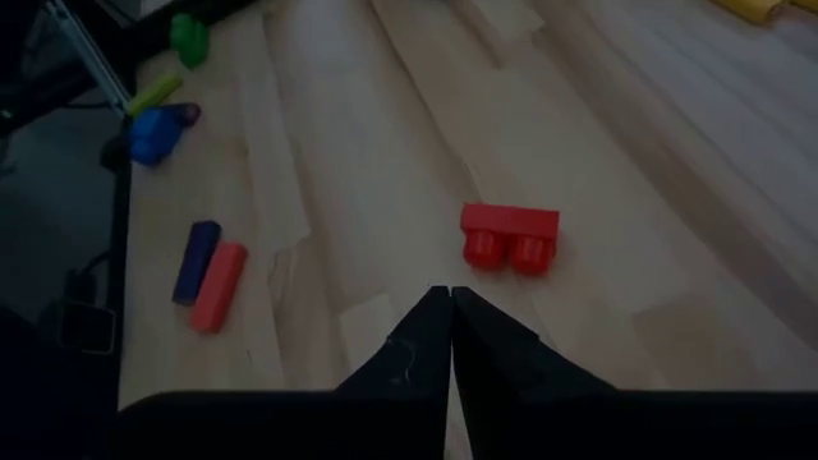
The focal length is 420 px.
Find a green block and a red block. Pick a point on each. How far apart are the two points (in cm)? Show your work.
Green block: at (188, 31), depth ≈ 52.3 cm
Red block: at (211, 307), depth ≈ 33.8 cm
Gap in the image plane ≈ 33.7 cm
Depth gap = 52.3 − 33.8 = 18.5 cm
Distance = √(gap in the image plane² + depth gap²) = √(33.7² + 18.5²) = 38.4 cm
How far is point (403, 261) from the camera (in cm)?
32.1
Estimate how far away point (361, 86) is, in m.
0.428
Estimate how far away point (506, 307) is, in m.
0.282
